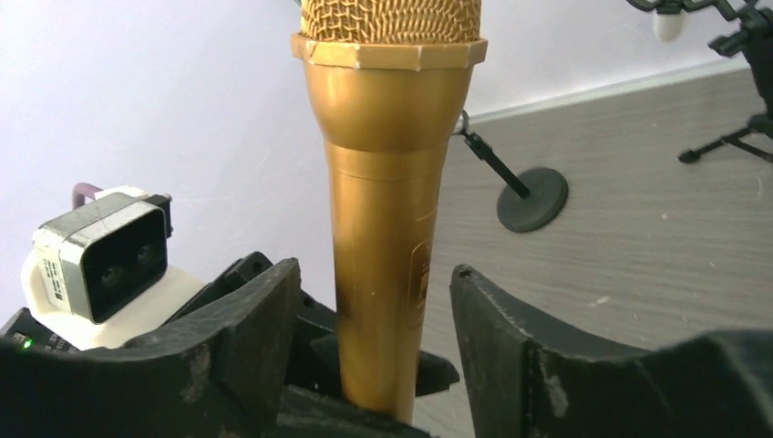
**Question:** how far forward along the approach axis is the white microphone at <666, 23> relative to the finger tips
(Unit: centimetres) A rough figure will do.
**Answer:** 33 centimetres

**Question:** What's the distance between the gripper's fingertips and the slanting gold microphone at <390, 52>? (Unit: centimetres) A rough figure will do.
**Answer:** 8 centimetres

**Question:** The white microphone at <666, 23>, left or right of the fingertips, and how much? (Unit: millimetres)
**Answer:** 294 millimetres right

